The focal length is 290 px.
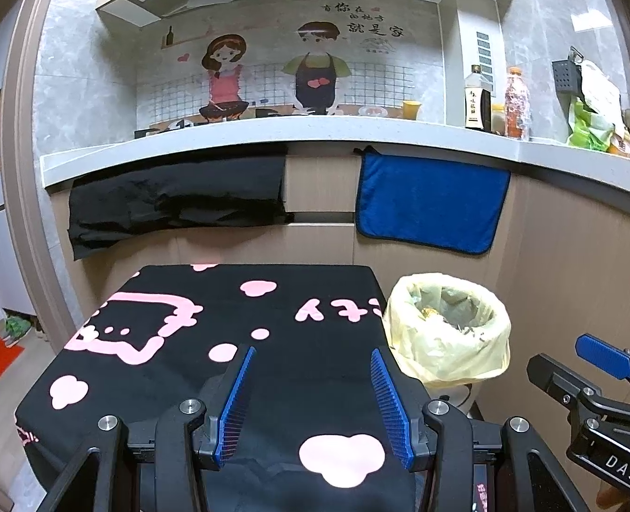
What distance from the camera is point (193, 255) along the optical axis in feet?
2.250

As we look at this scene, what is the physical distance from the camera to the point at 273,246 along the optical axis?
0.671 metres

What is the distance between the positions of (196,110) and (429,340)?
121.8 centimetres

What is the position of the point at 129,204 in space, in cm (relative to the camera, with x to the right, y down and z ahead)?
(-46.6, -13.7, 61.4)

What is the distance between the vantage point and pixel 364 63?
975mm

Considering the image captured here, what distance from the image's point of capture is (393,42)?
0.927m

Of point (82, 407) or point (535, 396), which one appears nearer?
point (82, 407)

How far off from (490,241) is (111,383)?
0.845 metres

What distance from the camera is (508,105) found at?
2.233 feet

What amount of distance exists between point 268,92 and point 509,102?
0.903 m

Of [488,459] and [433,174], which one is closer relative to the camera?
[488,459]

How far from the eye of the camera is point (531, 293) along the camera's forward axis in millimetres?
524

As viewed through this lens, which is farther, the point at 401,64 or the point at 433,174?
the point at 401,64

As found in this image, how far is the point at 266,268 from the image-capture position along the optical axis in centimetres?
65.9

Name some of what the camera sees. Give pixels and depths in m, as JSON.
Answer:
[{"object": "black garment", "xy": [181, 198], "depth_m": 0.589}]

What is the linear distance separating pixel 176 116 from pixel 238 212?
82.8cm

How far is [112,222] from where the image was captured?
0.619 m

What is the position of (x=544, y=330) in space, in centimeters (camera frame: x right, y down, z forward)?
(49.7, 15.1, 45.9)
